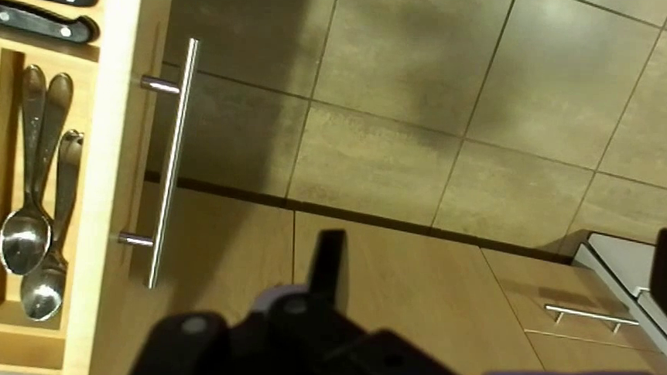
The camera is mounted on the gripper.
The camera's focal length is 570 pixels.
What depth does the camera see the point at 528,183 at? 133.9 centimetres
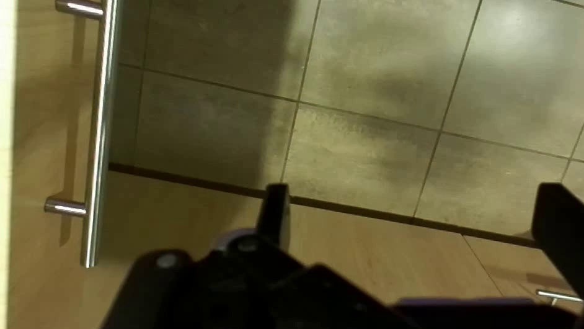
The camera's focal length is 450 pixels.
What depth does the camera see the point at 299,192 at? 115.9 centimetres
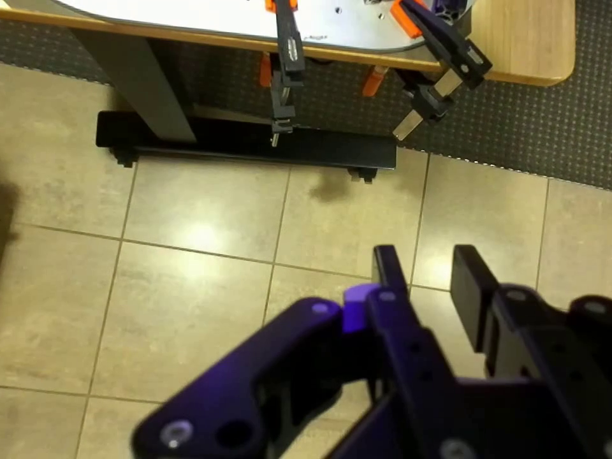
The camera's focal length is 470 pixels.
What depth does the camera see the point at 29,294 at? 110.2 centimetres
